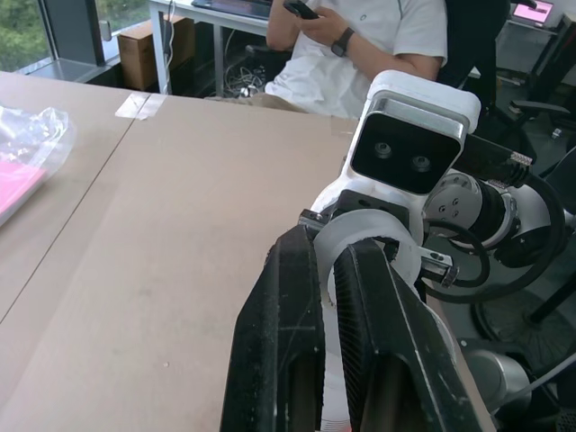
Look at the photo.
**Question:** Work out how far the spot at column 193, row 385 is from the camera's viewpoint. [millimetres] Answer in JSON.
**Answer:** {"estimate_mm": 254}

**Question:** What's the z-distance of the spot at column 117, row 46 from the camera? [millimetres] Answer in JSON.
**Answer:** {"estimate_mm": 1403}

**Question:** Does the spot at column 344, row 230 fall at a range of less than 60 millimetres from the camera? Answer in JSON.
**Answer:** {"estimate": false}

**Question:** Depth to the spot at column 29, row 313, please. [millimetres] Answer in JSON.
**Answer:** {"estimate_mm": 275}

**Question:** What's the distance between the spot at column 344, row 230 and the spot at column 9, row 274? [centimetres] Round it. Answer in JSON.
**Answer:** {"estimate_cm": 32}

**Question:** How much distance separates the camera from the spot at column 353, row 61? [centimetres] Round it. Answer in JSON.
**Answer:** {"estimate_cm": 91}

